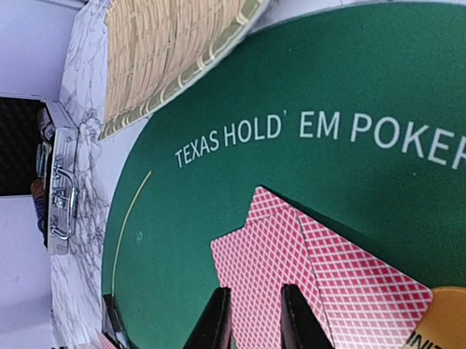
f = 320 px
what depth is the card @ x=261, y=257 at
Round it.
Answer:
Looking through the camera, the card @ x=261, y=257 is about 14 cm away.
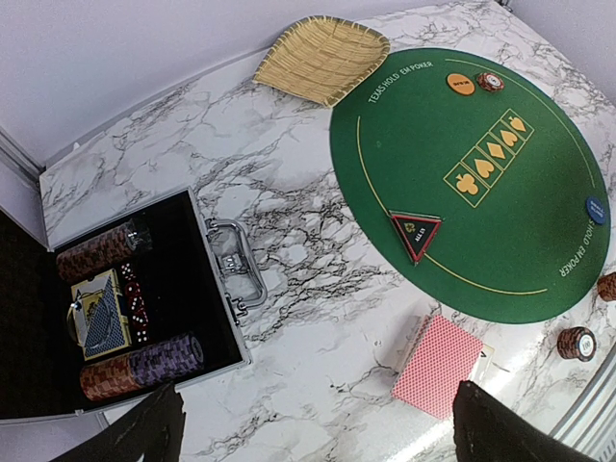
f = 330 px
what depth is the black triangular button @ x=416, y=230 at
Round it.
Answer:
Looking through the camera, the black triangular button @ x=416, y=230 is about 36 cm away.
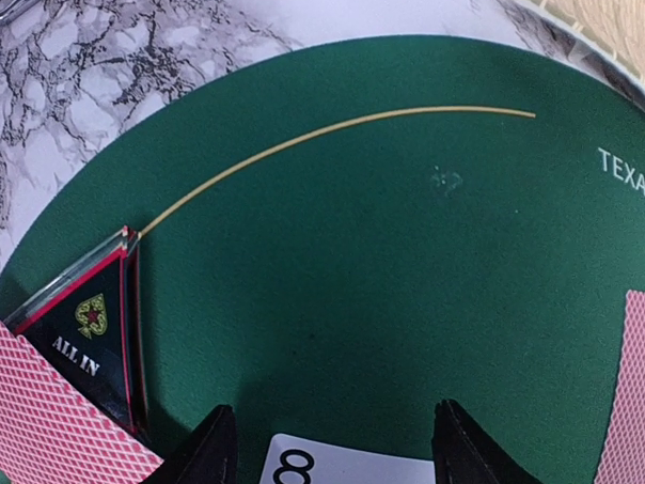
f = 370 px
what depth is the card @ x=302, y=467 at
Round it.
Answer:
Looking through the camera, the card @ x=302, y=467 is about 10 cm away.
